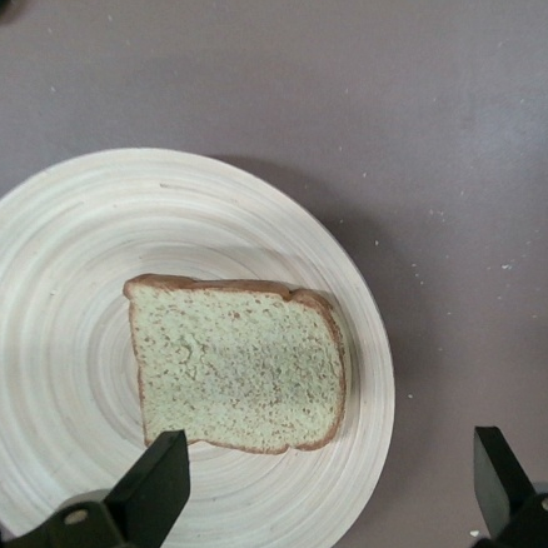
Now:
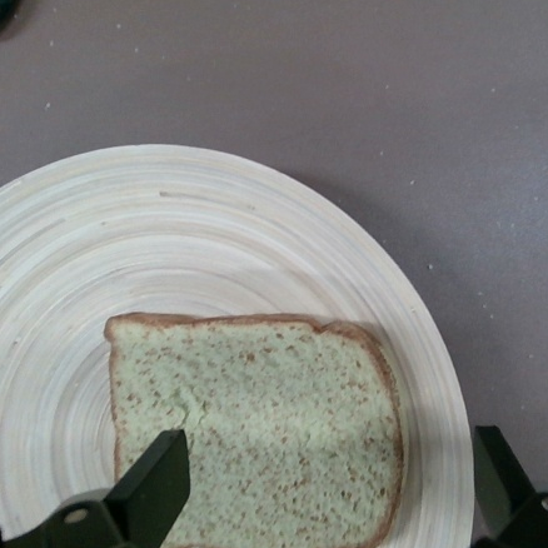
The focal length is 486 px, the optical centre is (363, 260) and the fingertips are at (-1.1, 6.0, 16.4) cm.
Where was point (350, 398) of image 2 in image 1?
[309, 347]
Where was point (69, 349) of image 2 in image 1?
[94, 299]
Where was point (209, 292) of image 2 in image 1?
[203, 260]
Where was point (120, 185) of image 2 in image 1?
[127, 178]
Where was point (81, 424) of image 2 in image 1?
[109, 354]
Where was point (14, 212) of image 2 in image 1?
[42, 196]
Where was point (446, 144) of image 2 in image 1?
[393, 143]
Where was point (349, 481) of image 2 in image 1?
[308, 402]
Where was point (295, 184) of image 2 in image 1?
[269, 188]
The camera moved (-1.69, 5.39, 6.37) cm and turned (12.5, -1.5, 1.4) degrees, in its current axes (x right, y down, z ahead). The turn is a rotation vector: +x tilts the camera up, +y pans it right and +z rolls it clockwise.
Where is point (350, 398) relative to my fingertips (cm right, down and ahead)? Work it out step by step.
Same point in image 1: (309, 347)
Lens distortion: small
With the camera's turn undone = (309, 347) rotated by (-12.5, 1.5, -1.4) degrees = (322, 464)
Parallax in y = 464 - 398 = 66 px
Pixels from centre = 464 - 260 = 204 px
Depth = (focal length * move down - pixels from centre * move ahead) / parallax = (486 * 5.39 - 204 * 6.37) / 66 = (2619.54 - 1299.48) / 66 = 1320.06 / 66 = 20.0 cm
Right of the camera = (x - centre x) * depth / focal length = (350 - 363) * 20.0 / 486 = -0.5 cm
Down from the camera = (y - centre y) * depth / focal length = (398 - 260) * 20.0 / 486 = 5.7 cm
Offset = (right, down, depth) - fingertips = (-0.5, 5.7, 20.0) - (-1.1, 6.0, 16.4) = (0.6, -0.3, 3.6) cm
Between the fingers? no
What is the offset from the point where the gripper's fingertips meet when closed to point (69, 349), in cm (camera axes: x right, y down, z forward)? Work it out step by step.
Same point in image 1: (94, 299)
Lens distortion: small
With the camera's turn undone = (94, 299) rotated by (-12.5, 1.5, -1.4) degrees = (101, 415)
Parallax in y = 415 - 349 = 66 px
Pixels from centre = 415 - 260 = 155 px
Depth = (focal length * move down - pixels from centre * move ahead) / parallax = (486 * 5.39 - 155 * 6.37) / 66 = (2619.54 - 987.35) / 66 = 1632.19 / 66 = 24.7 cm
Right of the camera ≈ -15.1 cm
Down from the camera ≈ 4.6 cm
Offset = (right, down, depth) - fingertips = (-15.1, 4.6, 24.7) - (-1.1, 6.0, 16.4) = (-14.0, -1.4, 8.3) cm
Between the fingers? no
